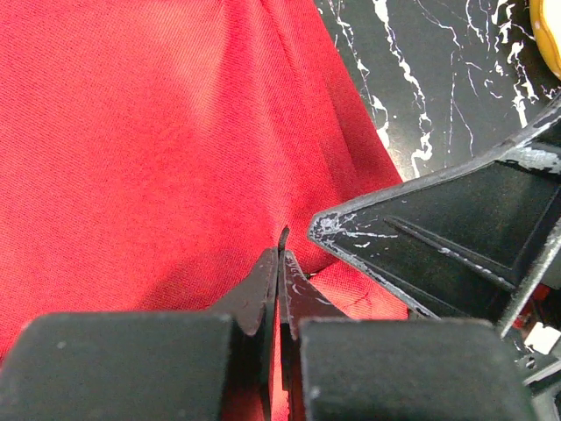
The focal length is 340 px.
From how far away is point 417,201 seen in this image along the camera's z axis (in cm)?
12.2

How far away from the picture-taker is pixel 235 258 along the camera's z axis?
0.619 feet

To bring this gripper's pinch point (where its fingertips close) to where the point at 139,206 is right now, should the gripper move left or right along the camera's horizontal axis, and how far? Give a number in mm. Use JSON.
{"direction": "left", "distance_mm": 73}

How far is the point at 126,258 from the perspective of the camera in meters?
0.18

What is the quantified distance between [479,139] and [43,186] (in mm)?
335

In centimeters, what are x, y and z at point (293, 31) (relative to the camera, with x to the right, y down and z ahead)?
(0.6, -10.1, 18.8)

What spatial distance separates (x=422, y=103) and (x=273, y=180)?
0.600 feet

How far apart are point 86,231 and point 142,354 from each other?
16.9 centimetres

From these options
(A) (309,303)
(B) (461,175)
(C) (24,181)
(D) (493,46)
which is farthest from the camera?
(D) (493,46)

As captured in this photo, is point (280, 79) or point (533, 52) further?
point (533, 52)

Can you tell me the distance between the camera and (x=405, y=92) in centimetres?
29.1

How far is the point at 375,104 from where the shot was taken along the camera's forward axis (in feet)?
0.94

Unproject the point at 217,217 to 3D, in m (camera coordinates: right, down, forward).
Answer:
(-0.036, 0.002, 0.191)

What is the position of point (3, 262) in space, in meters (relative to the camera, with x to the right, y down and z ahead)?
(-0.140, 0.025, 0.169)

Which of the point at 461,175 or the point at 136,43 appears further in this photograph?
the point at 136,43

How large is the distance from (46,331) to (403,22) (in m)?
0.33

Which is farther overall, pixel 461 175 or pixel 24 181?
pixel 24 181

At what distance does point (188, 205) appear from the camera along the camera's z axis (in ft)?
0.61

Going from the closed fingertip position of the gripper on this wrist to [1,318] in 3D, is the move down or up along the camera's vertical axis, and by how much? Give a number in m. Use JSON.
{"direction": "down", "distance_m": 0.034}

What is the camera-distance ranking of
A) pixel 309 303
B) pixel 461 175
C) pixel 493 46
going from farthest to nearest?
pixel 493 46 → pixel 461 175 → pixel 309 303

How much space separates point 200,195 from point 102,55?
8.5 centimetres

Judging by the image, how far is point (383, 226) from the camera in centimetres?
12.9

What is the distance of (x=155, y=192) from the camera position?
0.18 meters

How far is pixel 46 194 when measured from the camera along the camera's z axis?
0.563ft

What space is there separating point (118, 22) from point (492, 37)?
309 mm

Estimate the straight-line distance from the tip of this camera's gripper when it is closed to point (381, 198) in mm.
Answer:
51

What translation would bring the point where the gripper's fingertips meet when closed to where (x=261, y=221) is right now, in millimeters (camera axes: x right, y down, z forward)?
(-9, -15, 34)
